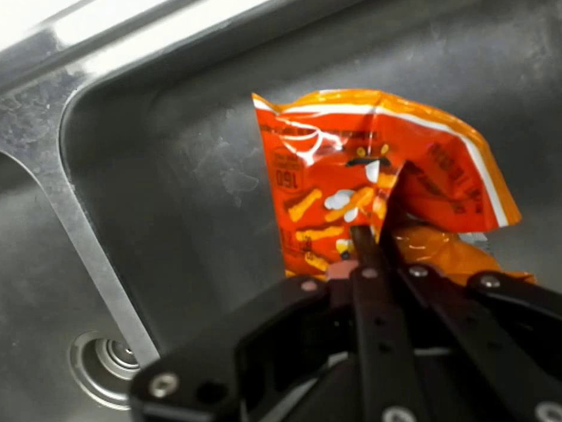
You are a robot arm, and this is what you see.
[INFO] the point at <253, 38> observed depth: 29.7 cm
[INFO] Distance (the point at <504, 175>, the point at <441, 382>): 30.5 cm
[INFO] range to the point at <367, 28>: 32.6 cm
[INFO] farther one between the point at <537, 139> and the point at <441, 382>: the point at <537, 139>
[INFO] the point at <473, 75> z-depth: 32.3 cm
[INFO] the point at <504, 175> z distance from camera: 34.5 cm
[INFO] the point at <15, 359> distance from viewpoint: 56.5 cm
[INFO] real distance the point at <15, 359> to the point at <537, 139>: 63.6 cm
